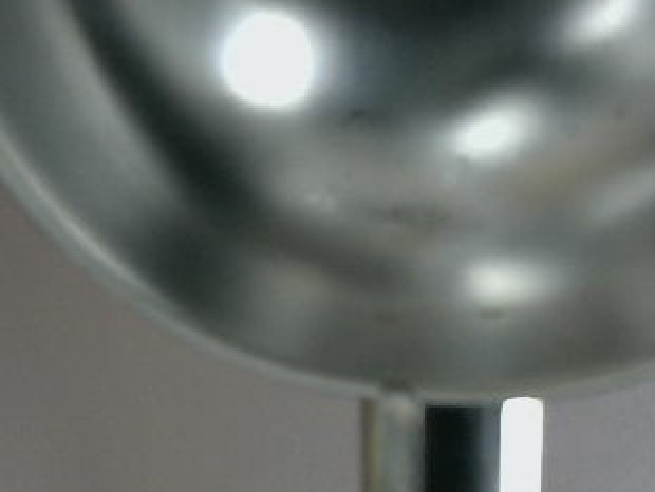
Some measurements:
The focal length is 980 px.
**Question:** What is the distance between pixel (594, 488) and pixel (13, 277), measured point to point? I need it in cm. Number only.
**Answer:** 28.4

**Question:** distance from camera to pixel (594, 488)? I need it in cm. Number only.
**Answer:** 46.3

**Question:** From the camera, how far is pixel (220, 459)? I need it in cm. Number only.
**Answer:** 41.6

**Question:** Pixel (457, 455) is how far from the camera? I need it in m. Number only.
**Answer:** 0.120

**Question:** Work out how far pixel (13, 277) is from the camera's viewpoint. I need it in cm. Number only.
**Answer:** 36.9

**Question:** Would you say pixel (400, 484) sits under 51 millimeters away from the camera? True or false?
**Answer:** false

